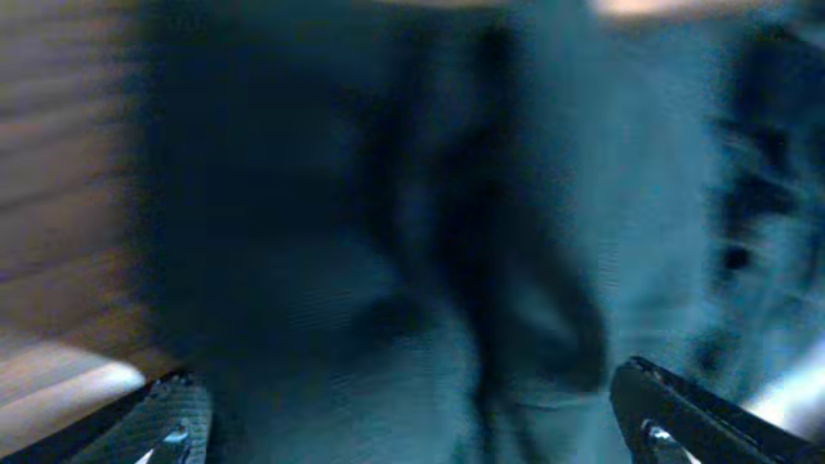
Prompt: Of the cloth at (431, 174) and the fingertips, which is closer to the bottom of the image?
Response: the fingertips

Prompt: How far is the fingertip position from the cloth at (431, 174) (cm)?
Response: 5.4

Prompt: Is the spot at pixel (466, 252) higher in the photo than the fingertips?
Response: yes

